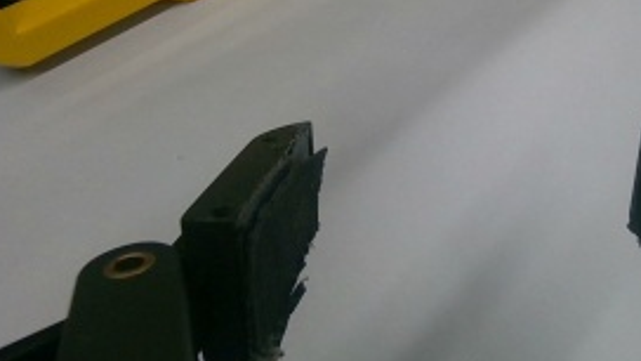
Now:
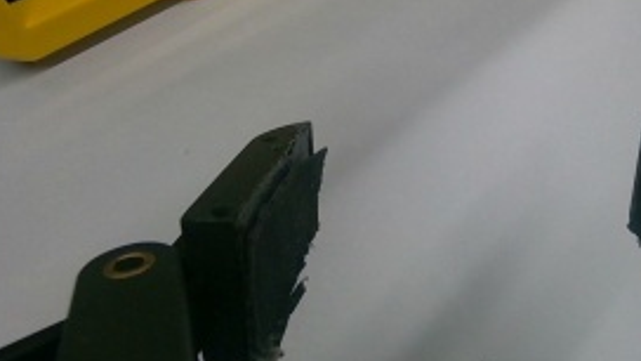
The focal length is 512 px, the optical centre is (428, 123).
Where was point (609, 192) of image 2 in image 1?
[604, 194]
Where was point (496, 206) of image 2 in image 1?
[491, 209]
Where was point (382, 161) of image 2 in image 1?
[377, 165]
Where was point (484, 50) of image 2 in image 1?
[479, 53]
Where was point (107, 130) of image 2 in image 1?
[100, 136]
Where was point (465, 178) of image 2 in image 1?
[460, 181]
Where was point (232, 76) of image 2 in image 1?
[225, 80]
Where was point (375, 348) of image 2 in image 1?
[370, 353]
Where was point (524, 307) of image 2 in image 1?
[519, 312]
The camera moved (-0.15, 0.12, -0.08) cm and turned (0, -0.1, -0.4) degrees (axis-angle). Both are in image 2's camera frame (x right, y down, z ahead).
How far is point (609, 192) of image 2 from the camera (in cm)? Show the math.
In image 1: (604, 194)
Lens distortion: small
Corrected for the turn = (604, 194) rotated by (0, 0.1, 0.4) degrees = (604, 195)
Disparity in x = 604 − 609 = -5 px, too small to triangulate
Estimated depth ≈ 18.9 cm
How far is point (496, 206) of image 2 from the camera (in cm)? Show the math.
In image 1: (491, 209)
Lens distortion: small
Corrected for the turn = (491, 209) rotated by (0, 0.1, 0.4) degrees = (491, 209)
Disparity in x = 491 − 496 = -5 px, too small to triangulate
Estimated depth ≈ 18.4 cm
